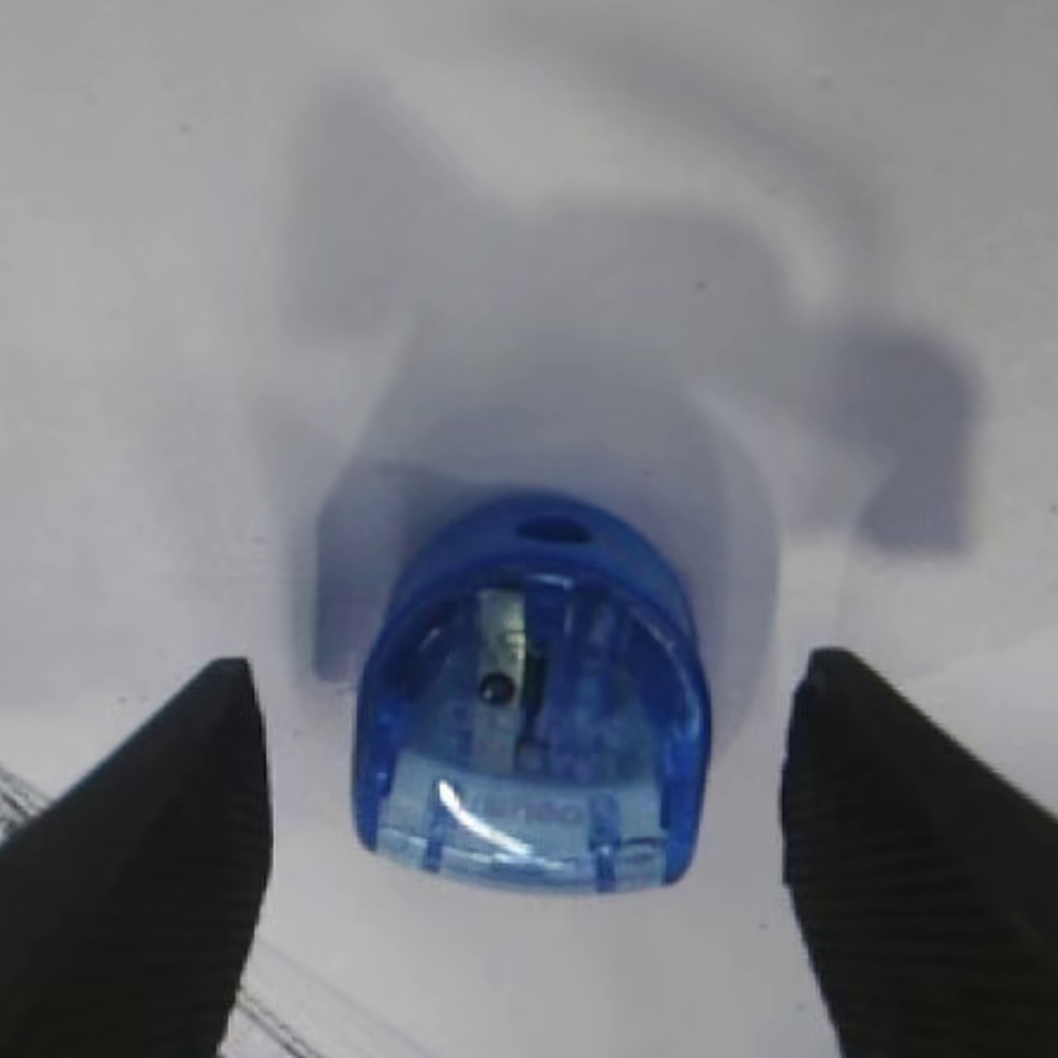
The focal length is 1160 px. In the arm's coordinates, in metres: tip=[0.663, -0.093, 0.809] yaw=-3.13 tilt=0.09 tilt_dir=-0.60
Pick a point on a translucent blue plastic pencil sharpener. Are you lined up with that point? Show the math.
Translucent blue plastic pencil sharpener: at (531, 723)
Spot straight below the gripper: (518, 686)
Offset right in the picture ≈ 0.002 m
Offset up in the picture ≈ -0.003 m
Picture right, in the arm's axes = (cos(yaw), sin(yaw)) = (cos(-3.13), sin(-3.13)) = (-1.000, -0.012)
Picture up, in the arm's axes = (-sin(yaw), cos(yaw)) = (0.012, -1.000)
Move = offset right × picture right + offset up × picture up = 0.002 × (-1.000, -0.012) + (-0.003) × (0.012, -1.000) = (-0.002, 0.003) m
New position = tip + move = (0.663, -0.093) + (-0.002, 0.003) = (0.661, -0.090) m
Length of the move = √((-0.002)² + 0.003²) = 0.004 m
Lined up (within 0.02 m)? 0.004 < 0.02, so yes
